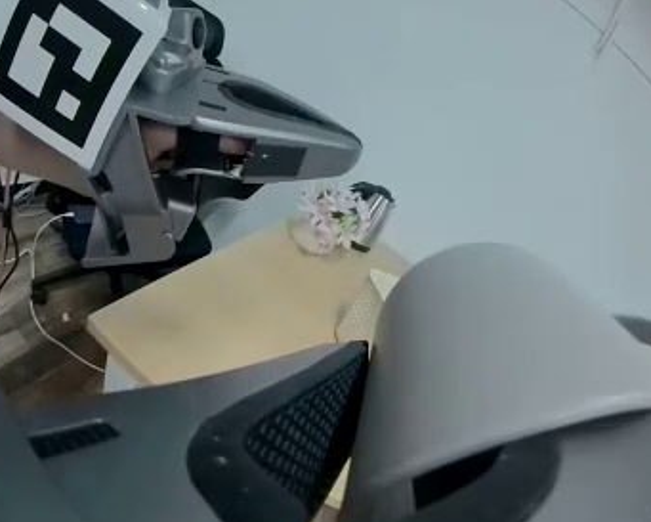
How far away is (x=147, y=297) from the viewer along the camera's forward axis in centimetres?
36.3

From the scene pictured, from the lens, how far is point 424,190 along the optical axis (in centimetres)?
106.5

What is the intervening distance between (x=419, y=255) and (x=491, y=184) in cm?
41.6

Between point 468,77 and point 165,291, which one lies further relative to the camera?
point 468,77

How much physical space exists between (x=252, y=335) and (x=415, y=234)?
872mm

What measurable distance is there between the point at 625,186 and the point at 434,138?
0.89m

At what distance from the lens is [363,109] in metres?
1.02

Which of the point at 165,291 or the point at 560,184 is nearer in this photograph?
the point at 165,291

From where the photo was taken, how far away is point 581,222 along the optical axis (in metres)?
0.92

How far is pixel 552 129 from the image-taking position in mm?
839

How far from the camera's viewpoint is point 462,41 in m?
0.83

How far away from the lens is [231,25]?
1.04 metres

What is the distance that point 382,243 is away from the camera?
3.835 feet

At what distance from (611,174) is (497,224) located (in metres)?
0.57

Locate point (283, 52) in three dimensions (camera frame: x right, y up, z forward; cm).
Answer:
(-20.6, 86.1, 102.6)

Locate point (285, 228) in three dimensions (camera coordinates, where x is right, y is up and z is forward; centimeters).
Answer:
(-11.0, 8.6, 78.6)

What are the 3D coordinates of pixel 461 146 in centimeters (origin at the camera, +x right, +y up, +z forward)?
(52.0, 43.5, 97.0)

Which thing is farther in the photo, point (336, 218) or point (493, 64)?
point (493, 64)

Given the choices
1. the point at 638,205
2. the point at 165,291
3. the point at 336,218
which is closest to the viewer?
the point at 165,291

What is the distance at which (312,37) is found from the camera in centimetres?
97.6

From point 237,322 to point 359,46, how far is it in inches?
42.94

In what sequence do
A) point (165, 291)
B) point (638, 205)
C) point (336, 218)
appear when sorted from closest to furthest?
point (165, 291) < point (336, 218) < point (638, 205)

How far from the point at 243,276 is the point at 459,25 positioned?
1.17 meters
